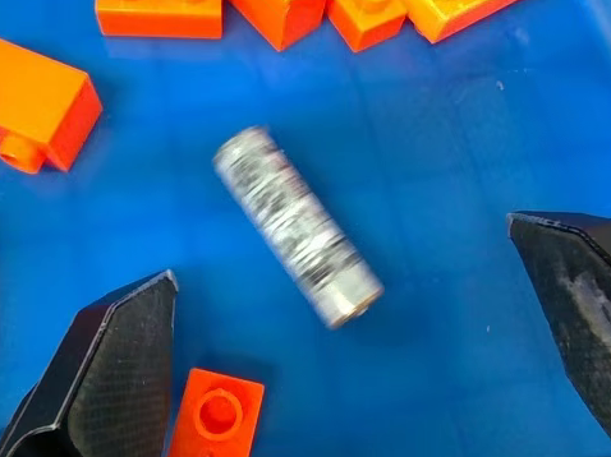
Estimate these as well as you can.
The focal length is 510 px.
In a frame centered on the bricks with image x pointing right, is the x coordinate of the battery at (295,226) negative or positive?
Positive
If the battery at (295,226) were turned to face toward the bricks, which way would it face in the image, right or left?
Left
